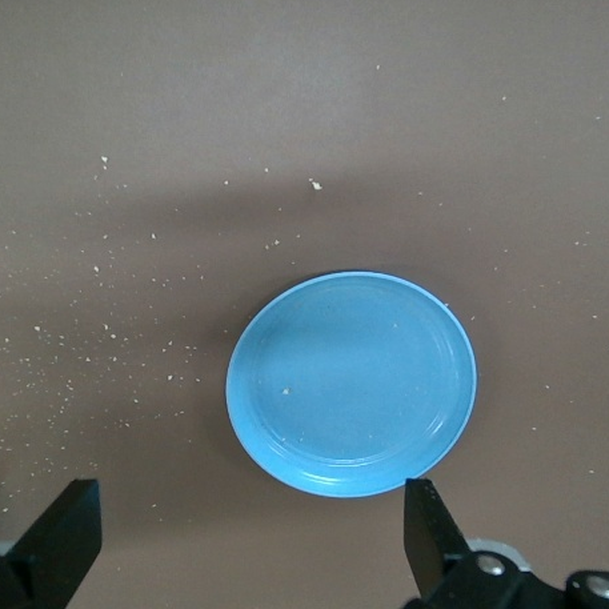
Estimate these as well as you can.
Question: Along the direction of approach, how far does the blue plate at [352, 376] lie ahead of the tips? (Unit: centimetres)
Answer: 25.9

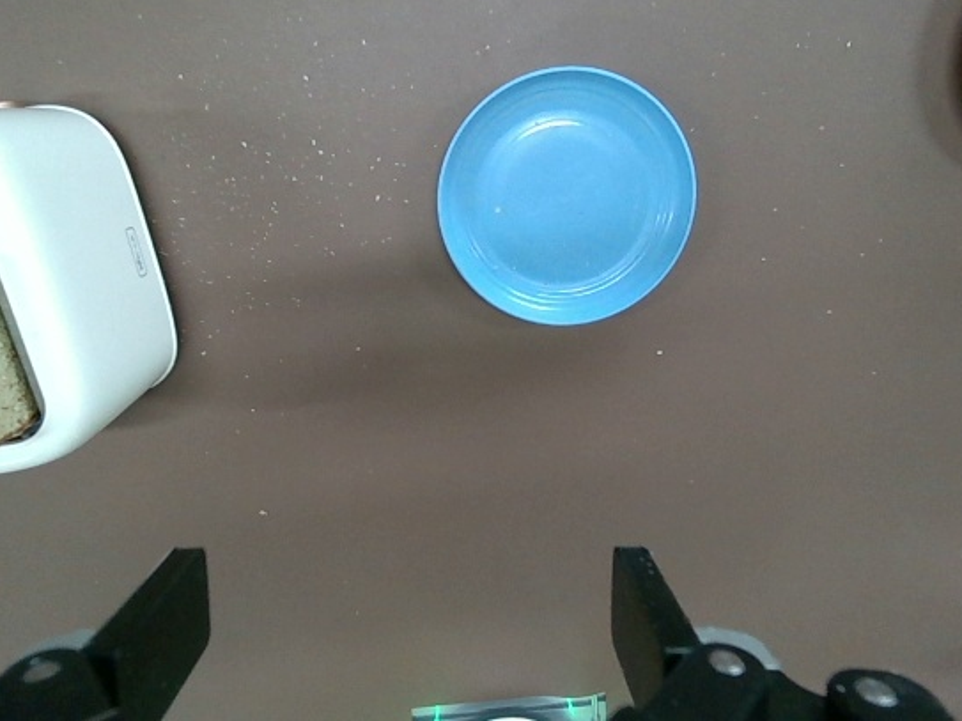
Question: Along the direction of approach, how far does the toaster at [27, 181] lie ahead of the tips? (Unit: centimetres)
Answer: 24.5

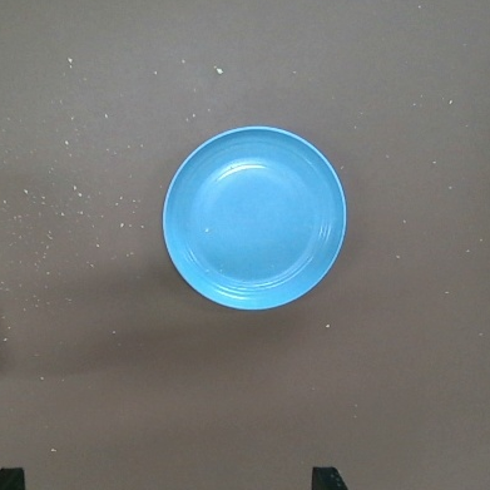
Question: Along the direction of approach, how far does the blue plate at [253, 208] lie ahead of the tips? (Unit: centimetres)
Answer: 38.6

